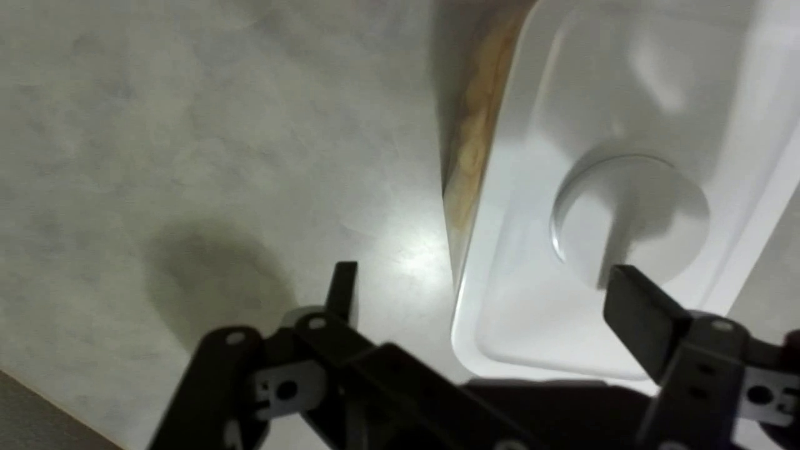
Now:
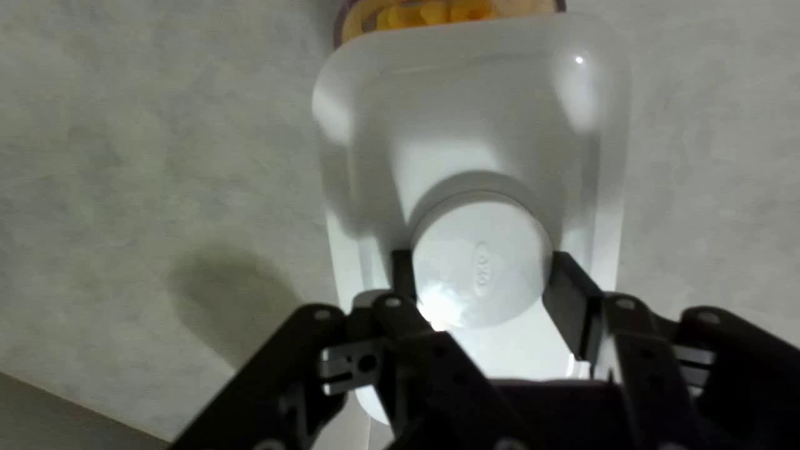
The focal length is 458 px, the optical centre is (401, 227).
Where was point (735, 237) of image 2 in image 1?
hidden
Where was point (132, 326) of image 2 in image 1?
[86, 289]
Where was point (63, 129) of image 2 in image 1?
[69, 36]
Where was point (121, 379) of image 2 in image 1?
[54, 347]
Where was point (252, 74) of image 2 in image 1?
[325, 35]
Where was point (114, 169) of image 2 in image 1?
[120, 100]
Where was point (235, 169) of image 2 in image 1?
[269, 140]
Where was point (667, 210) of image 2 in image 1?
hidden
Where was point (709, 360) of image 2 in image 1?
on the gripper
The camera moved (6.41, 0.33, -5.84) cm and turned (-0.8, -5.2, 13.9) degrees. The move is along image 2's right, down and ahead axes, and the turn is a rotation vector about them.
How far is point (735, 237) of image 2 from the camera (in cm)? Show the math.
Same point in image 1: hidden, so can't triangulate
Estimated depth ≈ 40.5 cm
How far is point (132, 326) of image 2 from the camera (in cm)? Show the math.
Same point in image 1: (86, 289)
Lens distortion: small
Corrected for the turn = (86, 289) rotated by (0.8, 5.2, -13.9) degrees = (166, 344)
Shift in x = 166 − 132 = 34 px
Pixels from centre = 166 − 401 = -235 px
Depth = (focal length × move right − pixels from centre × move ahead) ÷ shift = (458 × 6.41 − (-235) × (-5.84)) ÷ 34 = (2935.78 − 1372.4) ÷ 34 = 1563.38 ÷ 34 = 46.0 cm
